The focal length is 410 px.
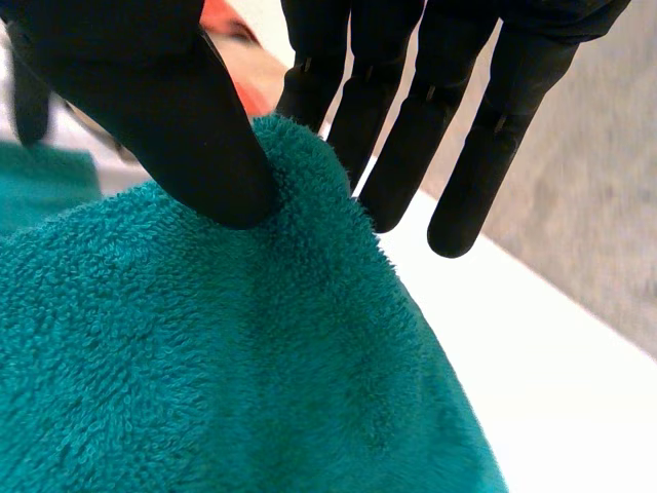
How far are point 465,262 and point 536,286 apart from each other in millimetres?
113

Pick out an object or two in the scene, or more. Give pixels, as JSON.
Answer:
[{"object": "green towel", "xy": [206, 359]}]

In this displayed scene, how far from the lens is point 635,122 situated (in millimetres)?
489

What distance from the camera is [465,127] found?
700 millimetres

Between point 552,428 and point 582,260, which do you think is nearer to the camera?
point 552,428

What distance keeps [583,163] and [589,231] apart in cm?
9.3

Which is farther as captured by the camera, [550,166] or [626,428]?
[550,166]

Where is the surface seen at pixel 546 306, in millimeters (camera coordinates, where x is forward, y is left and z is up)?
(520, -287, -82)

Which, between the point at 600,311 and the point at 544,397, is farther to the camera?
the point at 600,311

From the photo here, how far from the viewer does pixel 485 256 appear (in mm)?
591

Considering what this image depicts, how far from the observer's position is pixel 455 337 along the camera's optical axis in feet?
1.282

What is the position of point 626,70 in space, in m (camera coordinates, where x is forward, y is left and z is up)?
(0.487, -0.367, 0.210)

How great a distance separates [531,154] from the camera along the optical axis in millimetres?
596

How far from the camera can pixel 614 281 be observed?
534 millimetres

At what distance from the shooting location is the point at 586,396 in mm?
389

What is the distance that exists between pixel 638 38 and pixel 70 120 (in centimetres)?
67.3

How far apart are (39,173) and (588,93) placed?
2.088 ft

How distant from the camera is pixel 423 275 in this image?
471mm
